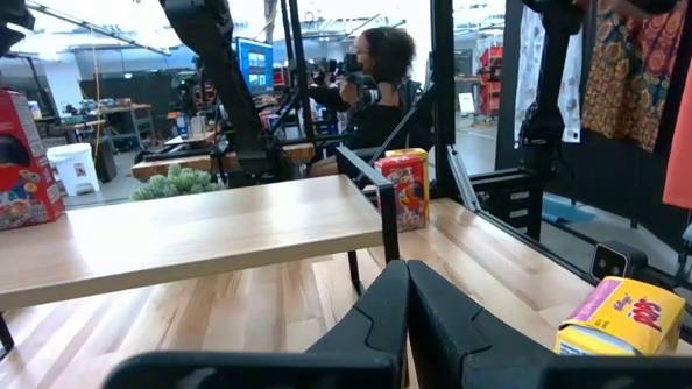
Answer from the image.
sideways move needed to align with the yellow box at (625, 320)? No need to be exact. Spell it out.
Right twelve centimetres
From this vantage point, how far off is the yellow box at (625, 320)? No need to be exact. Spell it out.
Nineteen centimetres
